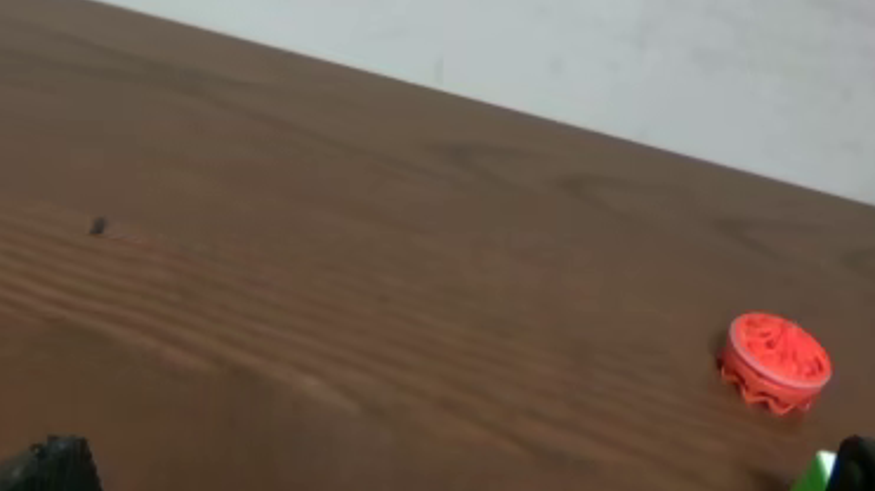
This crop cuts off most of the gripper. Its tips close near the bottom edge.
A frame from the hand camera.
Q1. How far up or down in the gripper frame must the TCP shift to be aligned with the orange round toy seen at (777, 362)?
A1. Down by 16.2 cm

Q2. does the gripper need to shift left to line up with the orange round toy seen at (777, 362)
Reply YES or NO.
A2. NO

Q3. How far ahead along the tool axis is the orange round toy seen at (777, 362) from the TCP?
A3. Roughly 23.5 cm

